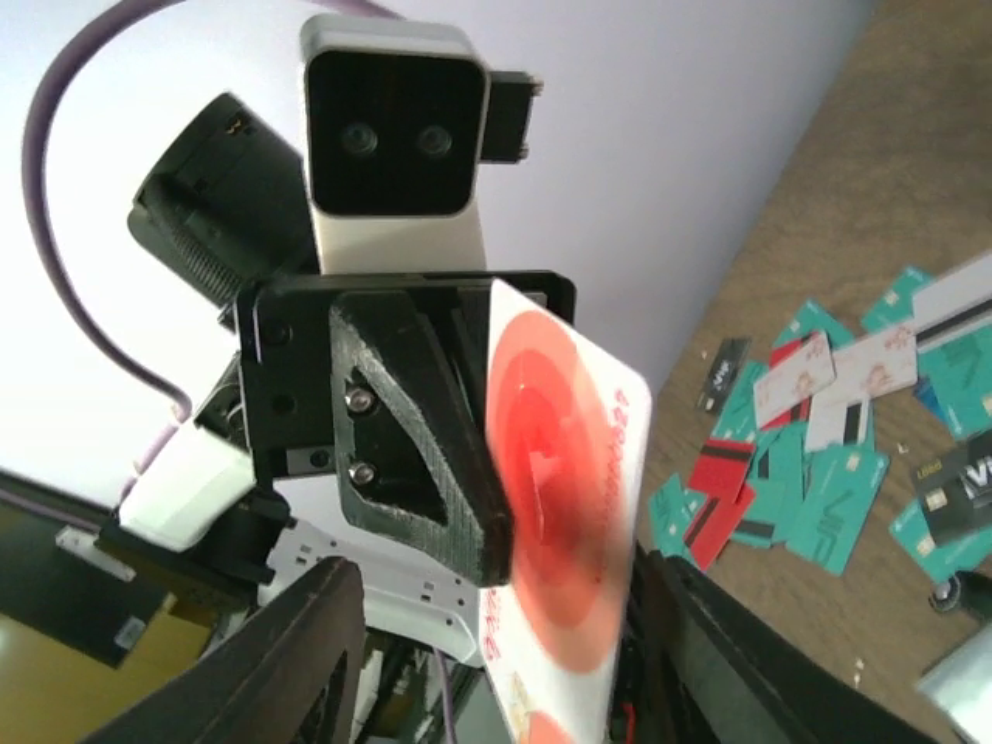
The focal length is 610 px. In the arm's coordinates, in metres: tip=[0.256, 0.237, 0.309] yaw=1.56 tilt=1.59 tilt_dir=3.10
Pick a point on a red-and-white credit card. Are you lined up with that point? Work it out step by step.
Red-and-white credit card: pixel (566, 406)
Spot straight below the gripper: (530, 601)
Gap right in the picture ≈ 0.032 m
Gap up in the picture ≈ -0.001 m
Picture right, in the arm's axes = (cos(yaw), sin(yaw)) = (cos(1.56), sin(1.56)) = (0.011, 1.000)
Picture up, in the arm's axes = (-sin(yaw), cos(yaw)) = (-1.000, 0.011)
Move = gap right × picture right + gap up × picture up = 0.032 × (0.011, 1.000) + (-0.001) × (-1.000, 0.011) = (0.001, 0.032) m
Goal = tip + move = (0.256, 0.237) + (0.001, 0.032) = (0.257, 0.269) m
Distance to move = √(0.001² + 0.032²) = 0.032 m
Lined up (within 0.02 m)? 0.032 ≥ 0.02, so no
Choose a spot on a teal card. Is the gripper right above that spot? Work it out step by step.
Teal card: pixel (845, 473)
Spot straight below the gripper: (530, 601)
Gap right in the picture ≈ -0.029 m (measured in the arm's xy plane; from this camera angle, the point appears right of the landing spot)
Gap up in the picture ≈ 0.292 m
Picture right, in the arm's axes = (cos(yaw), sin(yaw)) = (cos(1.56), sin(1.56)) = (0.011, 1.000)
Picture up, in the arm's axes = (-sin(yaw), cos(yaw)) = (-1.000, 0.011)
Move = gap right × picture right + gap up × picture up = -0.029 × (0.011, 1.000) + 0.292 × (-1.000, 0.011) = (-0.292, -0.026) m
Goal = tip + move = (0.256, 0.237) + (-0.292, -0.026) = (-0.036, 0.211) m
Distance to move = √((-0.292)² + (-0.026)²) = 0.293 m
Lined up (within 0.02 m)? 0.293 ≥ 0.02, so no
